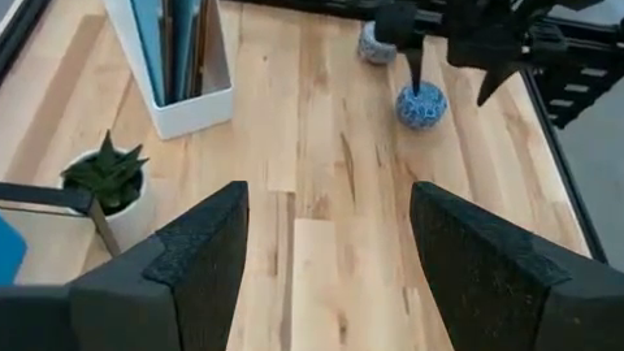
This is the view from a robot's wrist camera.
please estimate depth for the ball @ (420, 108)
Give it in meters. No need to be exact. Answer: 0.54 m
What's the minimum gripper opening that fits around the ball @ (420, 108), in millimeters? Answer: 60 mm
